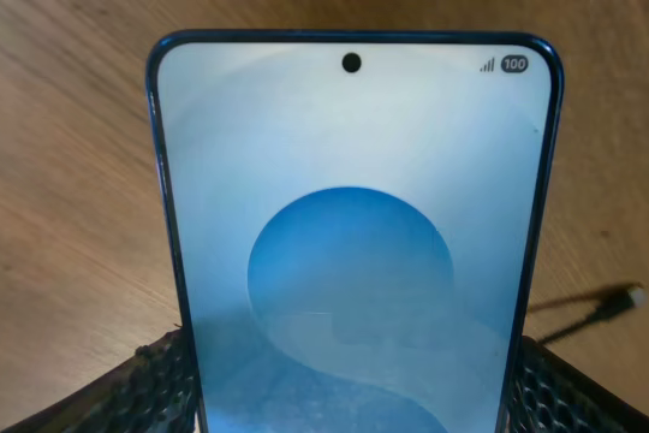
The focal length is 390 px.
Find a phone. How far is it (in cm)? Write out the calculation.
Position in the image: (355, 143)
Endpoints: (168, 231), (539, 231)
Size in pixels = 539 - 168 = 371 px
True size ≈ 7.4 cm
Distance from the camera = focal length * true size / size in pixels = 390 * 7.4 / 371 = 7.8 cm
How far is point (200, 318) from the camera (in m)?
0.084
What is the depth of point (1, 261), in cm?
18.1
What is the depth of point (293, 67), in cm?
6.9
